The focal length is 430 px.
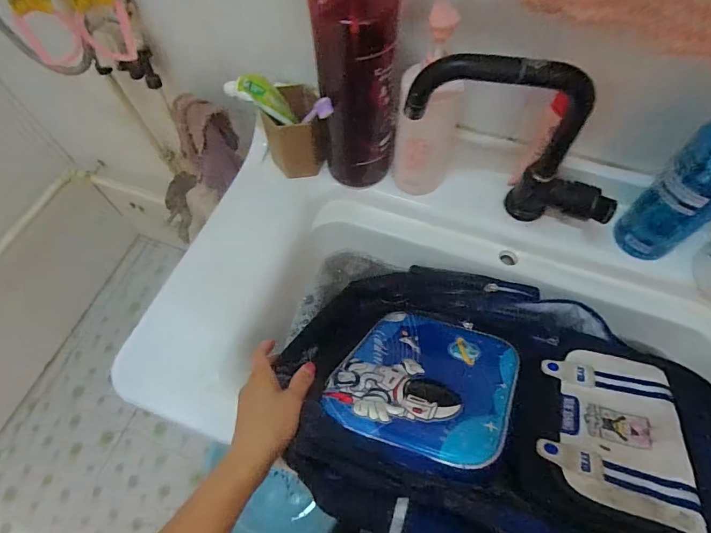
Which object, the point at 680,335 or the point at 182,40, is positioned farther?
the point at 182,40

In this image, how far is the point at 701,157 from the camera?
42.6cm

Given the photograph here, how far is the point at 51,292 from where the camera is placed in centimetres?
132.8

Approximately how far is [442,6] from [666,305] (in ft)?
1.519

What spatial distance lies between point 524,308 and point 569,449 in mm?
209

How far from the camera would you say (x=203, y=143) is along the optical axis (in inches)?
25.34

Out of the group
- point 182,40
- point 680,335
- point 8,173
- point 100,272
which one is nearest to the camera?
point 680,335

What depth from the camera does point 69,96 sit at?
113.9cm

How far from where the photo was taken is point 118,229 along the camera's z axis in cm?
146.6

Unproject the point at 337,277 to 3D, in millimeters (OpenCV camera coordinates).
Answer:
(-26, 17, 634)

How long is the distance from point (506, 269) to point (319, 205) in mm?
279

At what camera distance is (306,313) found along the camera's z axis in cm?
61.3

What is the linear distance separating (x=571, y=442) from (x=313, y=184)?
0.441 meters

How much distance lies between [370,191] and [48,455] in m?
1.332

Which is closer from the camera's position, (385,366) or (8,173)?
(385,366)

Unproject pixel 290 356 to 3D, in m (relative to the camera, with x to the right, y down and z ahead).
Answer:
(-0.076, 0.106, 0.500)

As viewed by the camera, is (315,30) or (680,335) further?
(680,335)

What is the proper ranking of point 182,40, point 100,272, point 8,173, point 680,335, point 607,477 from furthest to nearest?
point 100,272 > point 8,173 > point 182,40 > point 680,335 > point 607,477

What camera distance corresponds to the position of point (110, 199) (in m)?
1.382

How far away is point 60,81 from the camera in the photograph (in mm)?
1107

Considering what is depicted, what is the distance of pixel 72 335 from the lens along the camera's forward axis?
141.2 cm

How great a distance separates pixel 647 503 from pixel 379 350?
0.278 m

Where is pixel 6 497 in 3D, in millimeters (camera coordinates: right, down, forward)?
(-986, 655, 1196)
